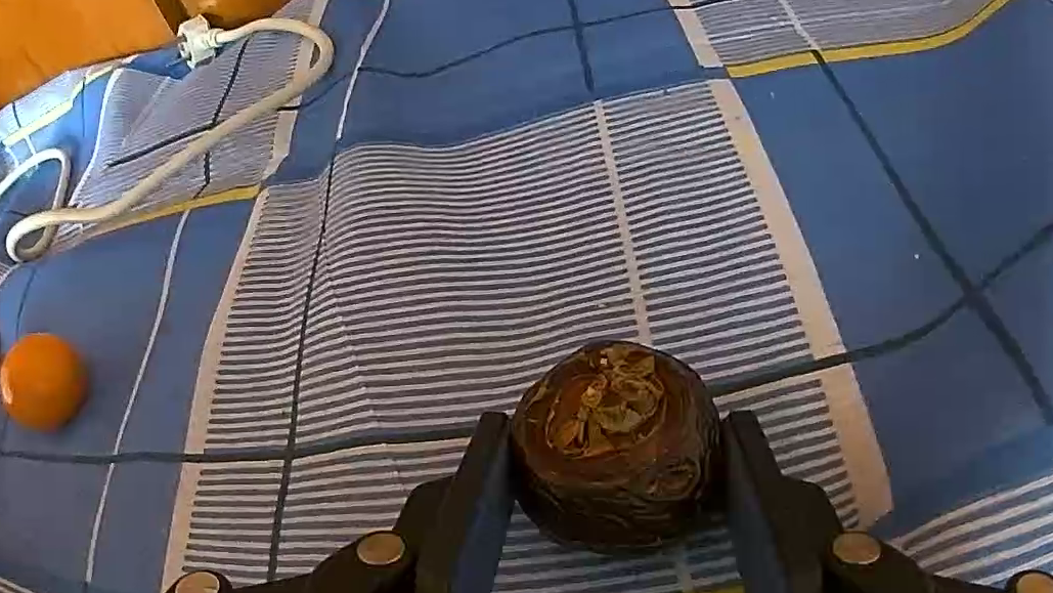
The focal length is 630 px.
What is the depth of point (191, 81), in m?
0.28
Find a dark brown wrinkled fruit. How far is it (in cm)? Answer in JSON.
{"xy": [615, 439], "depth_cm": 10.5}
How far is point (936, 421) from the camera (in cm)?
11.3
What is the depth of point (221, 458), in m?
0.14
